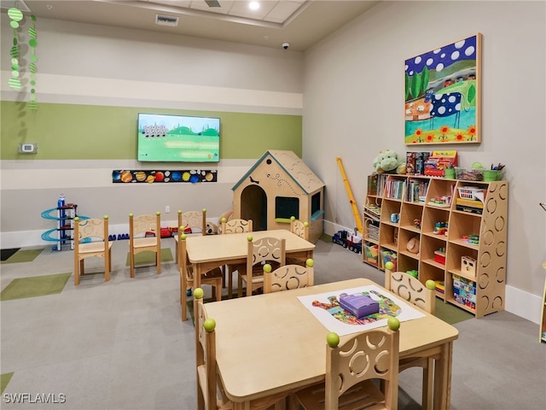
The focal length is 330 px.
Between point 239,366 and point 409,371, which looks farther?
point 409,371

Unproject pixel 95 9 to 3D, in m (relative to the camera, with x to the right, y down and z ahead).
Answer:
(-2.45, -2.70, 4.62)

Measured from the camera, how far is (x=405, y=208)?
147 inches

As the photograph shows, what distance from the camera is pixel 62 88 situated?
5066 millimetres

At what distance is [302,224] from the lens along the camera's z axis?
3295 mm

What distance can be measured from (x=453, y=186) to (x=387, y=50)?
6.81 ft

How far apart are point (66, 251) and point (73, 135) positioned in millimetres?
1782

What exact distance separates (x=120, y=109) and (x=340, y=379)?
215 inches

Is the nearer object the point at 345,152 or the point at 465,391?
the point at 465,391

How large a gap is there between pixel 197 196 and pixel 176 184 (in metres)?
0.42

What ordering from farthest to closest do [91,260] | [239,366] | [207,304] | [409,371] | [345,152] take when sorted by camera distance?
[345,152] > [91,260] > [409,371] > [207,304] > [239,366]

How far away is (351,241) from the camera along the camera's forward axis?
4875 millimetres

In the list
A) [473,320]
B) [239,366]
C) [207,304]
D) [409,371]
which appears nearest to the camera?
[239,366]

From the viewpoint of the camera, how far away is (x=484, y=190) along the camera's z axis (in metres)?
2.84

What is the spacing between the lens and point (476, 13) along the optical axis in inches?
123

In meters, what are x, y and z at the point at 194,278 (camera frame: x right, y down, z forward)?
(-0.62, 0.58, 2.62)

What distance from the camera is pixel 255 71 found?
6117 millimetres

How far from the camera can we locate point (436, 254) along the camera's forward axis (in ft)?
11.0

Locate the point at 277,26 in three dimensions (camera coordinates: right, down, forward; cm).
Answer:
(7, -283, 532)

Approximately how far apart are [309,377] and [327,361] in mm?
92

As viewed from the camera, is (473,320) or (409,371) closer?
(409,371)

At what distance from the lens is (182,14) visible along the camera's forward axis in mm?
4828

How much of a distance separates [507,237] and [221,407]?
2828 millimetres
